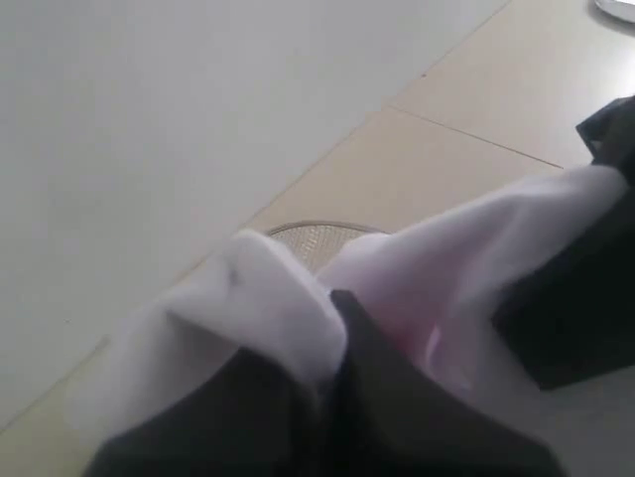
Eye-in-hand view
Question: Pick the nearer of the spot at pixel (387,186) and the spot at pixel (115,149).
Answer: the spot at pixel (115,149)

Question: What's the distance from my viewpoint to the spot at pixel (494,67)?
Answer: Somewhere near 906 mm.

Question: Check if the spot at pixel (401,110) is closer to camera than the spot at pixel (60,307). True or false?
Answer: False.

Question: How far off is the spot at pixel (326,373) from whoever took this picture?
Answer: 96 mm or so.

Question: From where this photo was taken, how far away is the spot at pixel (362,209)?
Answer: Roughly 672 mm from the viewpoint.

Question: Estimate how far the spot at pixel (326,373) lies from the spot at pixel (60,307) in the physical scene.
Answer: Just about 465 mm.

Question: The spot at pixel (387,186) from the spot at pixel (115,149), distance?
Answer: Looks like 379 mm.

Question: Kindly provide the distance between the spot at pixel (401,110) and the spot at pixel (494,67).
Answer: That's roughly 221 mm.

